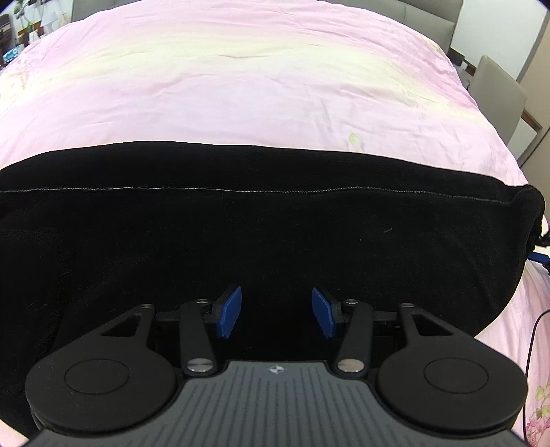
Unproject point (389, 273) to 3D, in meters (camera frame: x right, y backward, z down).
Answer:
(0.095, -0.194, 0.037)

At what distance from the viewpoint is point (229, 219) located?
0.631ft

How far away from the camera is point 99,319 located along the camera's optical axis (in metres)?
0.130

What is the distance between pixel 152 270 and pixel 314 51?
53.6 cm

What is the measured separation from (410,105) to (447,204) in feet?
0.980

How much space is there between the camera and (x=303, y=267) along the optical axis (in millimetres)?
185

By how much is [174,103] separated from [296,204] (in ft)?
0.801

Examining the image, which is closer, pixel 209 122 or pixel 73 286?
pixel 73 286

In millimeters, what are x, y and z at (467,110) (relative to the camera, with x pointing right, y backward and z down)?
(594, -561, -363)

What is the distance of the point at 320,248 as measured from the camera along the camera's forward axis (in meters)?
0.197

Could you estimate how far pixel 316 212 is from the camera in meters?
0.213

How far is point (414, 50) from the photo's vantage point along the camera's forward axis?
0.596 meters

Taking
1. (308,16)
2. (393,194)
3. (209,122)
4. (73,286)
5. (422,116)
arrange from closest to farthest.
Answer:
(73,286) < (393,194) < (209,122) < (422,116) < (308,16)

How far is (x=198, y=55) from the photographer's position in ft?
1.317

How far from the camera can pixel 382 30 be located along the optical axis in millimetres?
569

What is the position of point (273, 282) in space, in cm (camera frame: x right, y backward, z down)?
(-0.1, -17.4, 3.8)

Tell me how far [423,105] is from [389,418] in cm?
60.2

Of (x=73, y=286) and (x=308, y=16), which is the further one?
(x=308, y=16)

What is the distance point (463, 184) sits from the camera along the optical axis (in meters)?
0.286

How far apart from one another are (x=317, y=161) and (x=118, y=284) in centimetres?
20.0

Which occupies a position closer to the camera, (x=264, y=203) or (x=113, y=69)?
(x=264, y=203)

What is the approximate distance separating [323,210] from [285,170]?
0.161ft

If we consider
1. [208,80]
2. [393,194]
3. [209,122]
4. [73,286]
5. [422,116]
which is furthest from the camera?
[422,116]
